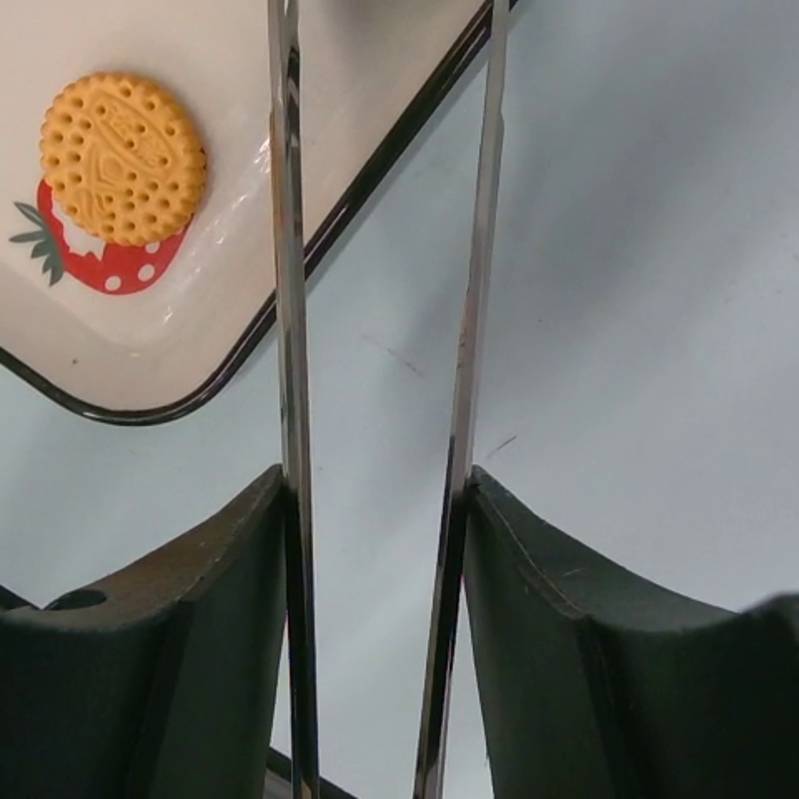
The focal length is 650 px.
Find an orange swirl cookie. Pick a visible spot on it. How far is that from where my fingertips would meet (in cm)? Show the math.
Where the fingertips would meet: at (374, 477), depth ≈ 14.9 cm
Orange swirl cookie: at (124, 162), depth ≈ 18.9 cm
Forward = object depth - fingertip depth = 18.9 - 14.9 = 4.0 cm
Right of the fingertips ≈ -7.4 cm
Down from the fingertips ≈ -8.7 cm
Total distance = √(forward² + right² + down²) = √(4.0² + (-7.4)² + (-8.7)²) = 12.1 cm
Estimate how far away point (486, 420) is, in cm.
22.4
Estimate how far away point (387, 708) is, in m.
0.272
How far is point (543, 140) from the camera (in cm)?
19.2
